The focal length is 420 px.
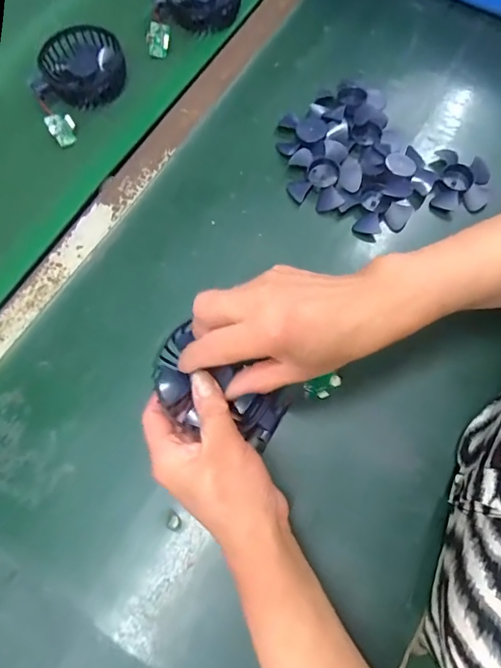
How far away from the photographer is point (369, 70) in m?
0.464

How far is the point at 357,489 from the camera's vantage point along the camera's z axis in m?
0.339

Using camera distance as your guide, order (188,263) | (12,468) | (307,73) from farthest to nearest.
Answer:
(307,73) > (188,263) > (12,468)

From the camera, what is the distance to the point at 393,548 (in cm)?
32.4

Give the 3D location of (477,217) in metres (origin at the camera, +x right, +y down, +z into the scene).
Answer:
(0.224, -0.115, 0.415)

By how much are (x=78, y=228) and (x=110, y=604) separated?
331mm

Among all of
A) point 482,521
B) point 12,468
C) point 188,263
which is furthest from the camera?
point 188,263

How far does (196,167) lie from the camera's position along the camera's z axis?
1.408 feet

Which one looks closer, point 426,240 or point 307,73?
point 426,240

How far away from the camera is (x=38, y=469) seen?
0.345 m

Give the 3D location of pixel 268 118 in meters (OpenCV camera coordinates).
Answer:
(0.020, -0.232, 0.454)

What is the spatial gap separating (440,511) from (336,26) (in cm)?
52.0

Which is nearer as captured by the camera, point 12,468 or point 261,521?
point 261,521

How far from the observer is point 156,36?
1.558 feet

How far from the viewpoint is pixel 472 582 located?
0.228 metres

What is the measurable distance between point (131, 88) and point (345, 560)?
1.713 feet

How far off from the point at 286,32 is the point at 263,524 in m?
0.508

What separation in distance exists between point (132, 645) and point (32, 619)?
0.078 meters

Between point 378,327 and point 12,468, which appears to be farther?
point 12,468

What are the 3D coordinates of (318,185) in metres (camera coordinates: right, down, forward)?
(0.068, -0.150, 0.425)

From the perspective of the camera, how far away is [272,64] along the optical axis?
1.560 feet

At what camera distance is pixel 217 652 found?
30.7 centimetres

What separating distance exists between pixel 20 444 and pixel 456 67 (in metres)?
0.590
